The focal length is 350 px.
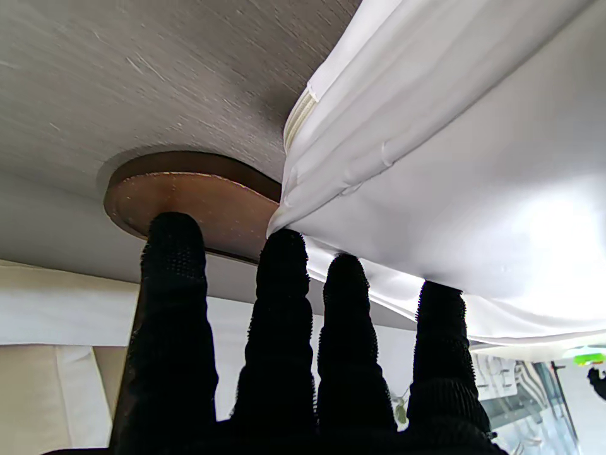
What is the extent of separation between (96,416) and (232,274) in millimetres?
192

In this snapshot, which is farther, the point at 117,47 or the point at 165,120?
the point at 165,120

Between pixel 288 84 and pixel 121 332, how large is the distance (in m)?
0.38

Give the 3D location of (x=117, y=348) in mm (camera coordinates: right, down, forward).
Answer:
(-209, 137, 400)

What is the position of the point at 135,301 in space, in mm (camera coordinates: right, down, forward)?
(-206, 92, 436)

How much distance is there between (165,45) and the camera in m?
0.14

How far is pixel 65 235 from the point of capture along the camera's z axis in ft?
1.02

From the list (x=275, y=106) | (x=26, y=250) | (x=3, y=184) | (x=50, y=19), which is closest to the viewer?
(x=50, y=19)

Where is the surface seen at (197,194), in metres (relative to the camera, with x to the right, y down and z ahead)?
(-0.067, -0.021, 0.225)

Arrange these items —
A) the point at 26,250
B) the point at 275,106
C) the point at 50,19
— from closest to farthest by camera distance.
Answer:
the point at 50,19 < the point at 275,106 < the point at 26,250

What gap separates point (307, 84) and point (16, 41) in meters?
0.12

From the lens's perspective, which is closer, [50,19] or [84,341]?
[50,19]

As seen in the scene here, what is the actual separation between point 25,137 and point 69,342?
26.2 cm

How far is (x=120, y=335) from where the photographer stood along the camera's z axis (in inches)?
16.07

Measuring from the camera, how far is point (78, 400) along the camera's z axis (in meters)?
0.35

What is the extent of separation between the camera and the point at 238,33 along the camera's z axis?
0.446ft

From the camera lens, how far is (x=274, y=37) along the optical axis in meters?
0.14

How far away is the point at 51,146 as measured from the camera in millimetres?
200

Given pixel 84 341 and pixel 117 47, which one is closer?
pixel 117 47

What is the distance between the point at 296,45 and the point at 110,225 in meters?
0.23

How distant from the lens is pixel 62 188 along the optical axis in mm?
240

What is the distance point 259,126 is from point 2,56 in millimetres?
111

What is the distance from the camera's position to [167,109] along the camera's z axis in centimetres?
17.1
